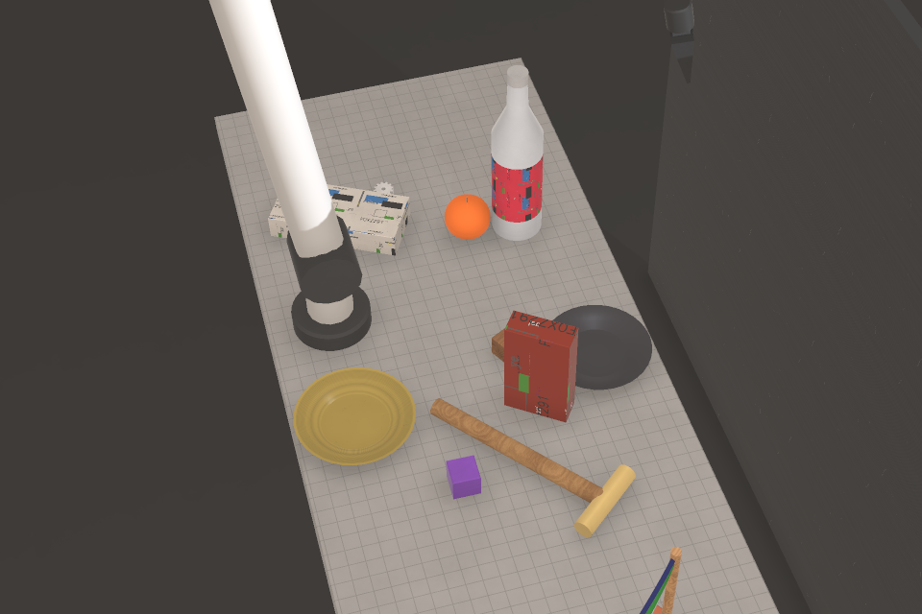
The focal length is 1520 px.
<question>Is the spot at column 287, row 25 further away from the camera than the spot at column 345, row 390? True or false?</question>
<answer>True.</answer>
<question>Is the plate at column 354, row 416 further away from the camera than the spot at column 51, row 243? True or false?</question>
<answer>False.</answer>
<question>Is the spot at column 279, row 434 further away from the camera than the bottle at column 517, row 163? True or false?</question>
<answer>True.</answer>
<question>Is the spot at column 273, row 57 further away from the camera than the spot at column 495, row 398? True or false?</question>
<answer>False.</answer>
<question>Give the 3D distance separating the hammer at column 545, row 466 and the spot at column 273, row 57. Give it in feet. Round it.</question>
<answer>Approximately 2 ft.</answer>
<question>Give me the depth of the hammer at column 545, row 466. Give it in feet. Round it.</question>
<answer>Approximately 7 ft.</answer>
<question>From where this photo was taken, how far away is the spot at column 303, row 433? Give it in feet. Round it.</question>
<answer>Approximately 7 ft.</answer>
